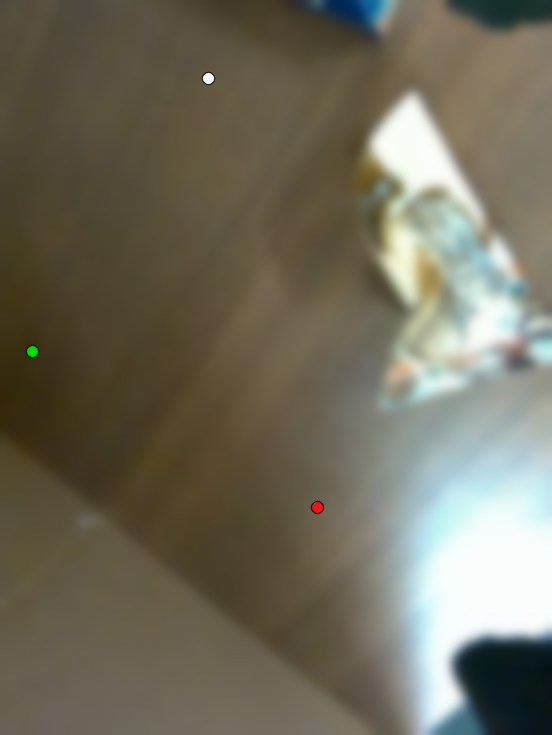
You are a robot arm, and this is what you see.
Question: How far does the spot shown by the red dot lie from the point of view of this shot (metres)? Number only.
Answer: 0.533

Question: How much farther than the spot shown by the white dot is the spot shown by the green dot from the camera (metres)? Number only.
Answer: 0.145

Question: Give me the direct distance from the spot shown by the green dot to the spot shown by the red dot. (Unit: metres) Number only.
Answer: 0.325

